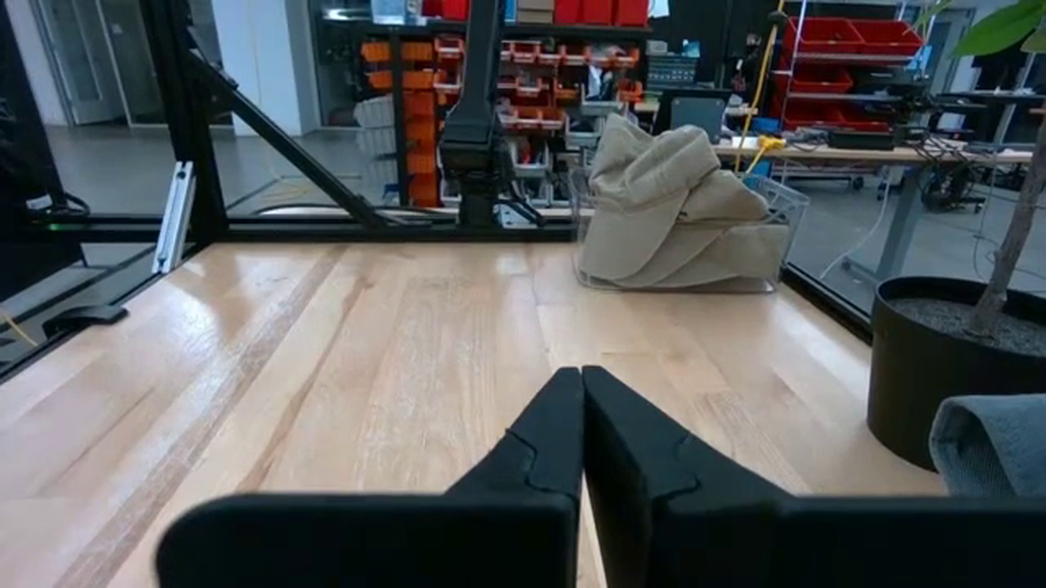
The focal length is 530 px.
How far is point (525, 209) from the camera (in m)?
0.773
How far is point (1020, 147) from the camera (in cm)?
233.5
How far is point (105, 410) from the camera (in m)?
0.368
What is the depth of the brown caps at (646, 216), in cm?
56.8
